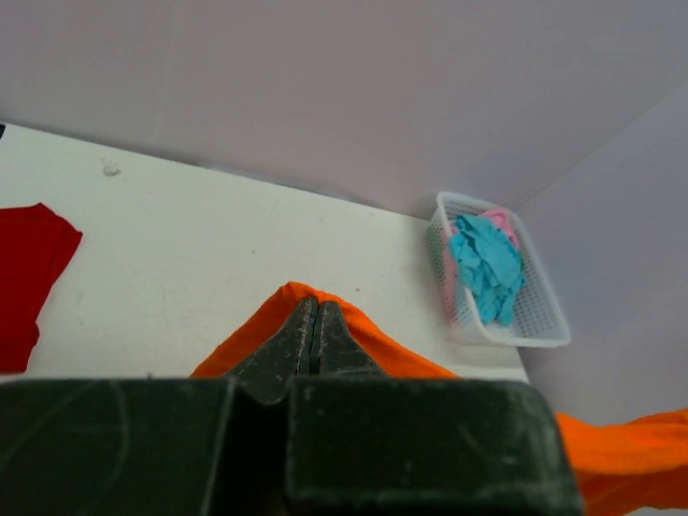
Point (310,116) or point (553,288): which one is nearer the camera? point (310,116)
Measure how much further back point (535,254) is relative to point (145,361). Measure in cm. 39.4
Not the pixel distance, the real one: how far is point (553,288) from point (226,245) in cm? 69.7
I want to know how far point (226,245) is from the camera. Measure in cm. 71.4
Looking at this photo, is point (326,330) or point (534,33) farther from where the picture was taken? point (534,33)
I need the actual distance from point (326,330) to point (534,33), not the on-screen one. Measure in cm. 69.8
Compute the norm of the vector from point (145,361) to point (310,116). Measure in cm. 45.9
